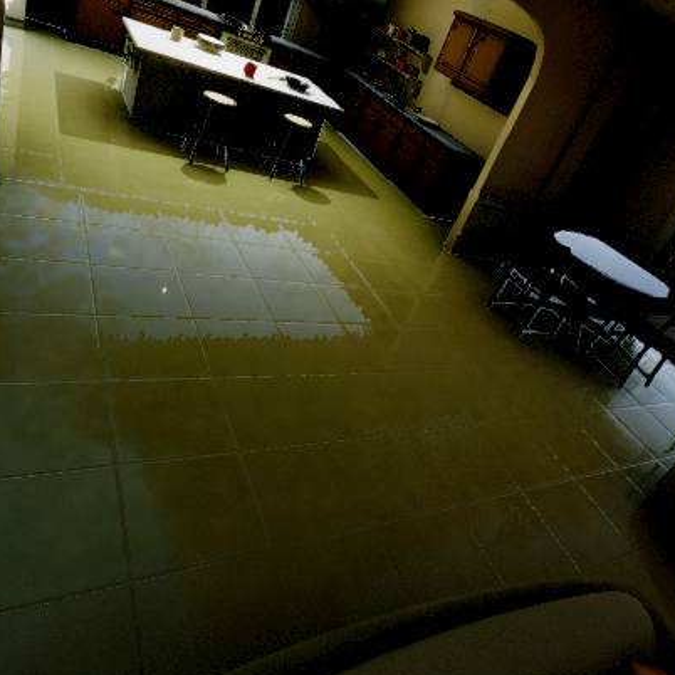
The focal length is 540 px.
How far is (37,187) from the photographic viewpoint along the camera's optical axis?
3851mm

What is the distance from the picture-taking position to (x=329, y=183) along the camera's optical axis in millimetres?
6116

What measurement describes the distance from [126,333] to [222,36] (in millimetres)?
6099

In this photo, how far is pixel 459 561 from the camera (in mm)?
2490

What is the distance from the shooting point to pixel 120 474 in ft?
7.57

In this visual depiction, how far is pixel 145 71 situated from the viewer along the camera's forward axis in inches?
199

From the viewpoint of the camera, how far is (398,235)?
556cm

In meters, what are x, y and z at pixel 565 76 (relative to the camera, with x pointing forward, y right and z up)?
(4.78, 2.21, 2.53)

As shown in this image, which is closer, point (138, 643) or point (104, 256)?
point (138, 643)

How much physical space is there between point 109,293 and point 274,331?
37.2 inches

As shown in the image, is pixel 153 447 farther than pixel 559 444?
No

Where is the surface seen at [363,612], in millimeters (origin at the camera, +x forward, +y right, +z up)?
(2161, 117, -1044)

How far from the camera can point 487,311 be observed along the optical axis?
480 centimetres

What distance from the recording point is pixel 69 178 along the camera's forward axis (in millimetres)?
4100

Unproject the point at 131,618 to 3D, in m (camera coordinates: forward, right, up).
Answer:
(1.91, -0.64, -0.90)

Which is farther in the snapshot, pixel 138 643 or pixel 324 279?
pixel 324 279

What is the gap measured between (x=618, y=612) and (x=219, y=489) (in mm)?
1585

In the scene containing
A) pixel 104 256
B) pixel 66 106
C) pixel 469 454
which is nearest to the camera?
pixel 469 454

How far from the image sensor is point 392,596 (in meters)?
2.25

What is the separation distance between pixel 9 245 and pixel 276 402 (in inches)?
69.9

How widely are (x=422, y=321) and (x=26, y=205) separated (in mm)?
2807

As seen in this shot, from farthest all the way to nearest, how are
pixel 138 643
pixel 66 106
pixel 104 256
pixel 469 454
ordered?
pixel 66 106, pixel 104 256, pixel 469 454, pixel 138 643

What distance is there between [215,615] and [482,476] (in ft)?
5.24
